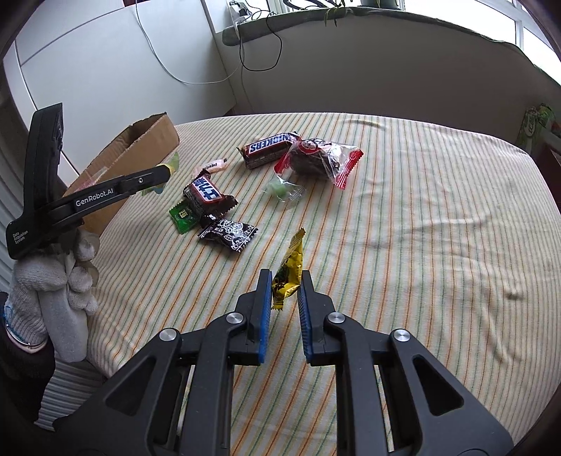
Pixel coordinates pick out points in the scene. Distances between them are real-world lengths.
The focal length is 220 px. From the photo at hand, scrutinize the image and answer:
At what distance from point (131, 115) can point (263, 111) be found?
0.48 metres

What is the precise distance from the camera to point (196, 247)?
0.614 ft

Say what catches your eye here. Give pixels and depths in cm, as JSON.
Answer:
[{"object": "small yellow foil sachet", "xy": [289, 268], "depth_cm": 11.3}]

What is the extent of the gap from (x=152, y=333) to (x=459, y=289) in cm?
24.3

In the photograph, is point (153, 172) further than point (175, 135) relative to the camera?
No

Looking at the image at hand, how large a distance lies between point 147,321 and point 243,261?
0.344 ft

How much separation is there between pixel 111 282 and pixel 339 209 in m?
0.25

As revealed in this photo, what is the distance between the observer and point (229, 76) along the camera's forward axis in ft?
2.16

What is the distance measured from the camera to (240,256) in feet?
0.56

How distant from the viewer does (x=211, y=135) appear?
32.5cm

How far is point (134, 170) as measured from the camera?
271mm

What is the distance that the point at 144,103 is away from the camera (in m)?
0.42

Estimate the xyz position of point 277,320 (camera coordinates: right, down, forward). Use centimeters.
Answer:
(-0.3, 6.6, 13.4)

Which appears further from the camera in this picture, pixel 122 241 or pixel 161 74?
pixel 161 74

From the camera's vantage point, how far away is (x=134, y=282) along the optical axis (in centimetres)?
17.6

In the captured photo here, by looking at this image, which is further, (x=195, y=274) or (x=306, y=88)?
(x=306, y=88)

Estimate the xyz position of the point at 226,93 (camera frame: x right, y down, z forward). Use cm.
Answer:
(-20.8, -48.6, 69.4)

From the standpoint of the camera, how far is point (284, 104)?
687mm
